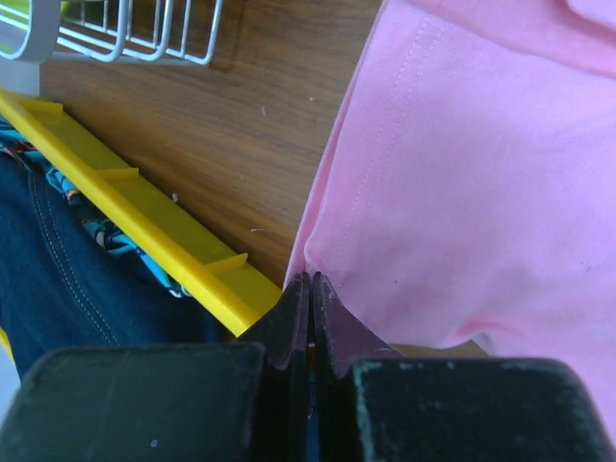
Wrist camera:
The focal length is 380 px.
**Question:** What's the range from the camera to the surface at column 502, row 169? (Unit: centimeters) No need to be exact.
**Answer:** 17 centimeters

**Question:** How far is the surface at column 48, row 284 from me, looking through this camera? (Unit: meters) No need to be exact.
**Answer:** 0.23 meters

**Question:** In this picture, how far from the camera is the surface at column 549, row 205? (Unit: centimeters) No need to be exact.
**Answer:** 16 centimeters

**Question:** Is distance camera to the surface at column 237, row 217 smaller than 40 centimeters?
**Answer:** yes

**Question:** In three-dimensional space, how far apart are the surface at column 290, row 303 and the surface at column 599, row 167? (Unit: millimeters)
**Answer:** 136 millimeters

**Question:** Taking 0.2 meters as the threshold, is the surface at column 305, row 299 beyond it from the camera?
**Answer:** no

